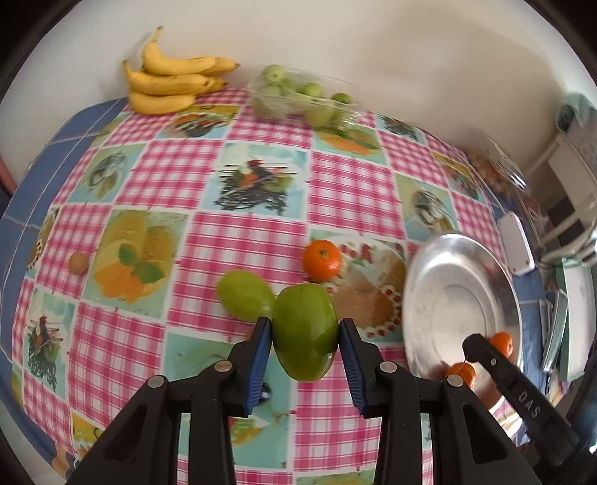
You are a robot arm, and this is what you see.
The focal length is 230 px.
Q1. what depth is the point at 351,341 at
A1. 9.0 cm

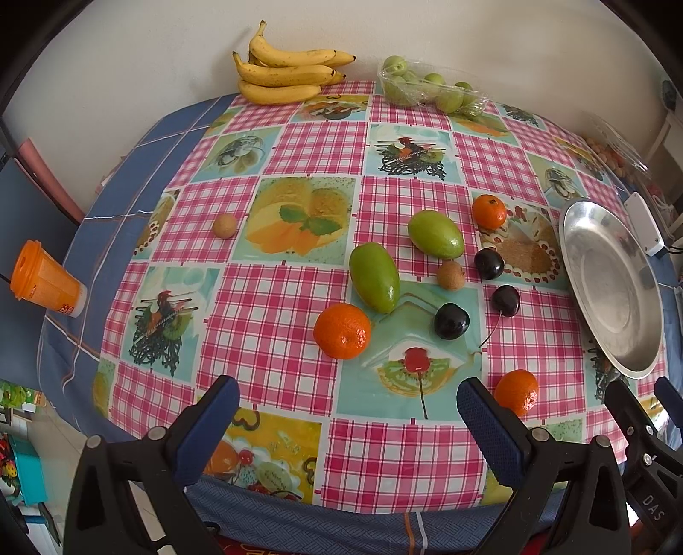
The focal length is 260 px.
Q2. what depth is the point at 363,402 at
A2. 18.3 cm

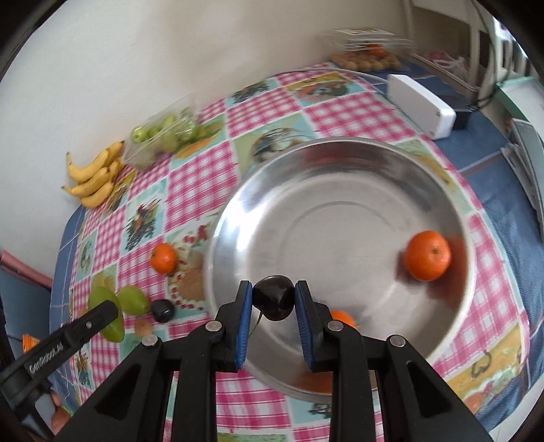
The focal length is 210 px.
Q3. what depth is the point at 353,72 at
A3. 27.1 cm

